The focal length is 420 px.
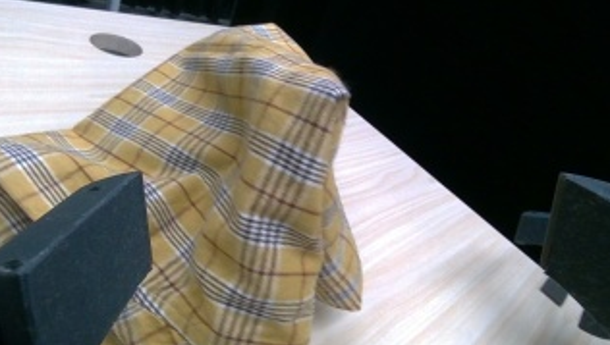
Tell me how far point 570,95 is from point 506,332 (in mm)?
852

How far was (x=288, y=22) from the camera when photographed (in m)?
1.564

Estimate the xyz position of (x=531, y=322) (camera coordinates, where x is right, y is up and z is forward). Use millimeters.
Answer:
(182, -121, 336)

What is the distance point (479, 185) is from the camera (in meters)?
1.125

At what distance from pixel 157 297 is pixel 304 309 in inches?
2.52

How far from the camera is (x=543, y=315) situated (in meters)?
0.349

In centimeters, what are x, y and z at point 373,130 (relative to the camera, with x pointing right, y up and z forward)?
(8.5, 5.3, 51.8)

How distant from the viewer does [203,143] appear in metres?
0.216

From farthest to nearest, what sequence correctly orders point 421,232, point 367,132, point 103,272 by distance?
point 367,132 > point 421,232 > point 103,272

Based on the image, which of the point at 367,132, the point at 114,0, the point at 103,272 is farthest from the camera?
the point at 114,0

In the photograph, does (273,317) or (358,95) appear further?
(358,95)

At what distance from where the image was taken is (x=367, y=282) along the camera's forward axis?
298mm

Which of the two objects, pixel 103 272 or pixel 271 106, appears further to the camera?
pixel 271 106

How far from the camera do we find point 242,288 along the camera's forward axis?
0.537 ft

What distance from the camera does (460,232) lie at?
1.325 ft

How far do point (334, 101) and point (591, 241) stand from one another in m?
0.093

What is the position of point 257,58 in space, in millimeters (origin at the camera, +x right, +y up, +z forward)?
(-22, 53, 194)

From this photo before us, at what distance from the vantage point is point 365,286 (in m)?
0.296

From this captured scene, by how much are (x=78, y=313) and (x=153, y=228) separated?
0.134 metres

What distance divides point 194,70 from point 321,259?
149mm

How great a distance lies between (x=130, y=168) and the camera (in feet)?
0.717

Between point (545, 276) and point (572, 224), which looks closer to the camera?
point (572, 224)
